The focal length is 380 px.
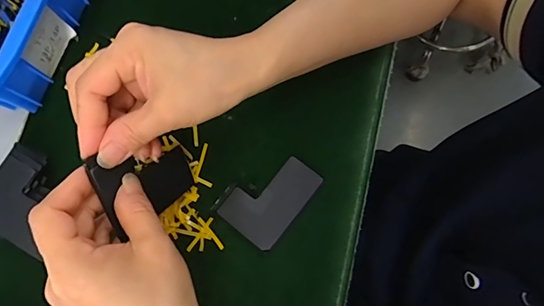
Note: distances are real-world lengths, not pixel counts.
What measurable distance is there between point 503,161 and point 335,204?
124 millimetres

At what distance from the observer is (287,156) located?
0.317 metres

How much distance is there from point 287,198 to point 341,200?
44 mm

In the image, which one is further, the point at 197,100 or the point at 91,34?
the point at 91,34

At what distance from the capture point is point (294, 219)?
0.306 m

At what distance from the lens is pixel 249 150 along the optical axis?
12.70 inches

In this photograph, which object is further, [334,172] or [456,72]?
[456,72]

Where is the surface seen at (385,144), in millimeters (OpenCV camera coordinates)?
(310, -24, 1036)

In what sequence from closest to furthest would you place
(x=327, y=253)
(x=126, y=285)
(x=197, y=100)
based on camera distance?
(x=126, y=285), (x=197, y=100), (x=327, y=253)

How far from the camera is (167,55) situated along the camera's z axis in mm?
219

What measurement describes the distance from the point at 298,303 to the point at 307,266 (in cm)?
2.8

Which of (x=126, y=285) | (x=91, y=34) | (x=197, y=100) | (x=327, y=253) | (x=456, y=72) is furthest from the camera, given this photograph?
(x=456, y=72)

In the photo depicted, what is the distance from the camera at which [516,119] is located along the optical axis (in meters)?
0.267

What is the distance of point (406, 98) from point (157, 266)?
0.966 metres

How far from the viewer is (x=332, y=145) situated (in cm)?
32.3

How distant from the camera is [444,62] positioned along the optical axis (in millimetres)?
1020

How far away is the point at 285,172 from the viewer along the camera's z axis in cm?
31.3

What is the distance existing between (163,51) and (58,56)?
0.179 meters

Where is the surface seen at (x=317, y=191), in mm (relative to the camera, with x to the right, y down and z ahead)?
(37, 31, 310)

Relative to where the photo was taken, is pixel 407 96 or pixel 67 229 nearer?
pixel 67 229

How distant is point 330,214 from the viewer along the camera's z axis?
1.012 ft

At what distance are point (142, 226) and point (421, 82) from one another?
991 mm

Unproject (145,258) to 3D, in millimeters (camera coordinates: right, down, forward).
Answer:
(-71, 59, 212)
